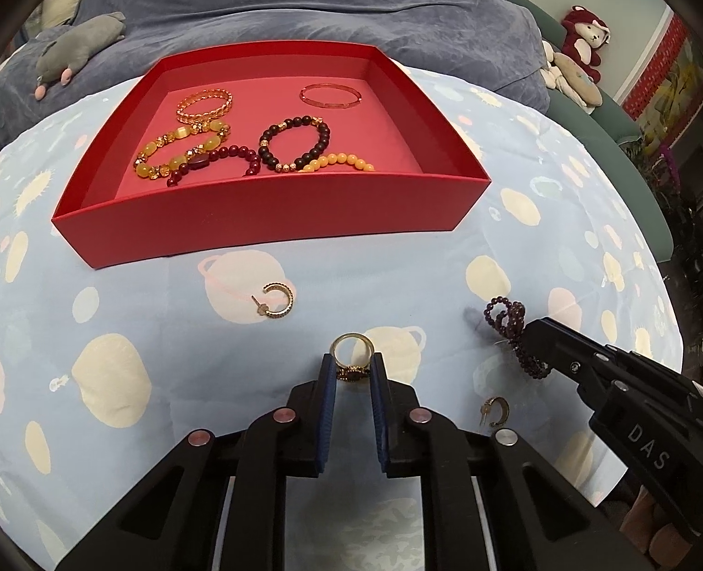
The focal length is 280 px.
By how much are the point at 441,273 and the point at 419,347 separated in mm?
50

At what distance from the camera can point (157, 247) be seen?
0.405 feet

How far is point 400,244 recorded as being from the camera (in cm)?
16.7

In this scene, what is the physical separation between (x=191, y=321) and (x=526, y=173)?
33.5cm

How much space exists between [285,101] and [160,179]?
0.14 meters

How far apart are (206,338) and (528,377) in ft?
0.60

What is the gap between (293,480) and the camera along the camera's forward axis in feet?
0.33

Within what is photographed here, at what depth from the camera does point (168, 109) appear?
0.643 ft

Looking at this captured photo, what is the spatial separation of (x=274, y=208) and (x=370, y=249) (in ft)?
0.20

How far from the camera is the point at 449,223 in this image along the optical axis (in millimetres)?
171

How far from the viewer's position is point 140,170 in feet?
0.49

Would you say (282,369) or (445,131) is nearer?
(282,369)

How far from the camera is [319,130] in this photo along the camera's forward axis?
0.20 meters

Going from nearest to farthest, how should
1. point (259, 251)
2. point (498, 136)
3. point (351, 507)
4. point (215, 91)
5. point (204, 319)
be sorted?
point (351, 507)
point (204, 319)
point (259, 251)
point (215, 91)
point (498, 136)

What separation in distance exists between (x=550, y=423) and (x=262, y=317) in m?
0.18

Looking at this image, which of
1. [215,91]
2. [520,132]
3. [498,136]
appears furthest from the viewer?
[520,132]

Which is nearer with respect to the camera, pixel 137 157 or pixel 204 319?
pixel 204 319

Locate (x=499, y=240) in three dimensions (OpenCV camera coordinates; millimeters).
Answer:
(111, -34, 190)

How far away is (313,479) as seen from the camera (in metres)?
0.10

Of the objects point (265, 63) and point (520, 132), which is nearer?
point (265, 63)

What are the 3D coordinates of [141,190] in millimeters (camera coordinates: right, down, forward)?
(-147, -66, 149)

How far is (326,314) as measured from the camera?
0.455 ft

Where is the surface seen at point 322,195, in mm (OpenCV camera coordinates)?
(-13, -41, 125)
